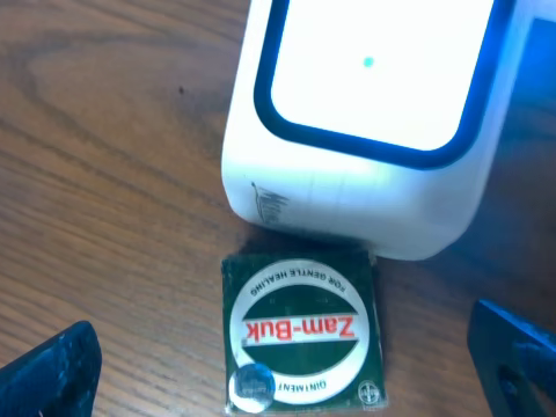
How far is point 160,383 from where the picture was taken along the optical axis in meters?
0.173

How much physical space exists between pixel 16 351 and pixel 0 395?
0.146m

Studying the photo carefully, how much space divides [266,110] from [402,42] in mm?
47

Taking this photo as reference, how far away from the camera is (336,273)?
153 mm

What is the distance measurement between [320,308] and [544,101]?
15.8 centimetres

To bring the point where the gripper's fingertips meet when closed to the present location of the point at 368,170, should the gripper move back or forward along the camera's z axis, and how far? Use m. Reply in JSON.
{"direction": "forward", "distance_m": 0.025}

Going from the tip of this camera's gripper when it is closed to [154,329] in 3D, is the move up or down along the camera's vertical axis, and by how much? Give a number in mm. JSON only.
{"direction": "down", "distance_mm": 23}

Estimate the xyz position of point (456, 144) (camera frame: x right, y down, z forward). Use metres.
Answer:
(0.056, -0.020, 0.117)

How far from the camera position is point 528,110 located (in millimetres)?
191

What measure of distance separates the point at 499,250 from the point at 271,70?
0.449 feet

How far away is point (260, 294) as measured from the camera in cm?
15.1

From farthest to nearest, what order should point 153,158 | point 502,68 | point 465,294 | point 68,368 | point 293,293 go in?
point 153,158 → point 465,294 → point 293,293 → point 502,68 → point 68,368

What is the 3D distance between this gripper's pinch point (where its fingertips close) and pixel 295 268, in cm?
6.0

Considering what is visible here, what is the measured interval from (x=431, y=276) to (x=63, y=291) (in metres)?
0.179

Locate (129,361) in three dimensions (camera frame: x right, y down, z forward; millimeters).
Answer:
(-70, 73, 176)

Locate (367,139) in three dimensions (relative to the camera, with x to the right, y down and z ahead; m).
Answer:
(0.029, -0.022, 0.121)

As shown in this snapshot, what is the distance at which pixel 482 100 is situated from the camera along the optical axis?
11.5 cm

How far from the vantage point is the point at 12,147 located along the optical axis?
0.665 ft

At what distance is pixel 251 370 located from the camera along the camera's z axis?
144 mm

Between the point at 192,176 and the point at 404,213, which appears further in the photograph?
the point at 192,176

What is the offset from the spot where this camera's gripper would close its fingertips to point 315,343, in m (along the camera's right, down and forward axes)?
(0.016, 0.018, 0.051)

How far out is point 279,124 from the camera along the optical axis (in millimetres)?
124

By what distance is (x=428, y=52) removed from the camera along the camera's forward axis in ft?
0.382

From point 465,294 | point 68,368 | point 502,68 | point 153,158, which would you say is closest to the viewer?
point 68,368

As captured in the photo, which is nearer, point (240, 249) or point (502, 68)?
point (502, 68)

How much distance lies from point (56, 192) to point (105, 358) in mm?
89

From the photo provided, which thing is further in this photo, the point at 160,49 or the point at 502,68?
the point at 160,49
